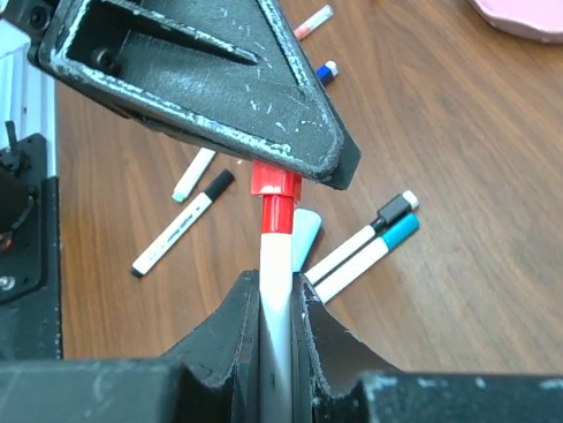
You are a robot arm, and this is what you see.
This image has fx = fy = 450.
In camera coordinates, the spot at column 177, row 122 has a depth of 119 millimeters.
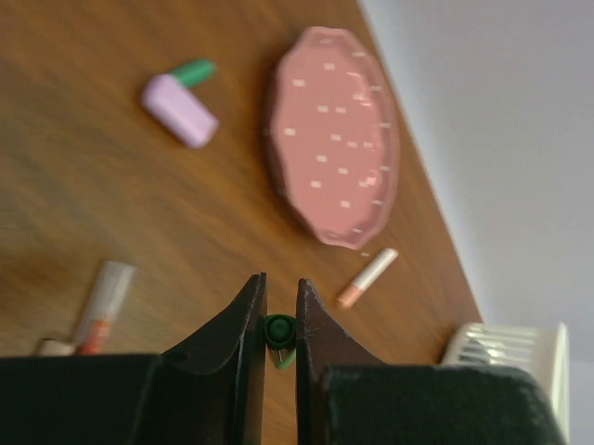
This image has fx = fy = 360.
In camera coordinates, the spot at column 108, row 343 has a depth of 189 millimeters.
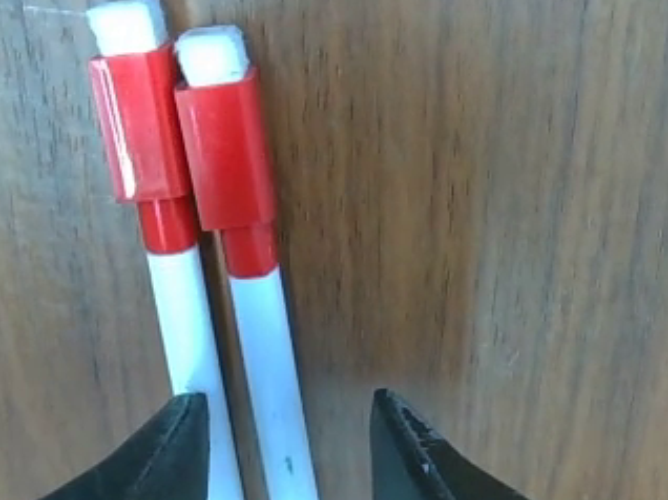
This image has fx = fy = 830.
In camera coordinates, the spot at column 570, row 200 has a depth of 147 millimeters.
